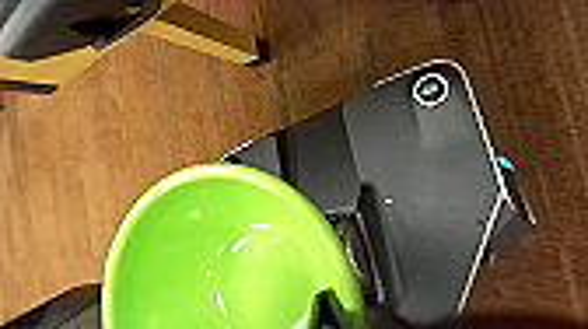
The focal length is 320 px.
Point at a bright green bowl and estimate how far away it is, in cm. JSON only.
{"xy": [218, 253], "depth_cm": 17.1}
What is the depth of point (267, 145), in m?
0.774
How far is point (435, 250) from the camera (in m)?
0.533
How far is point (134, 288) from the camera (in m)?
0.151
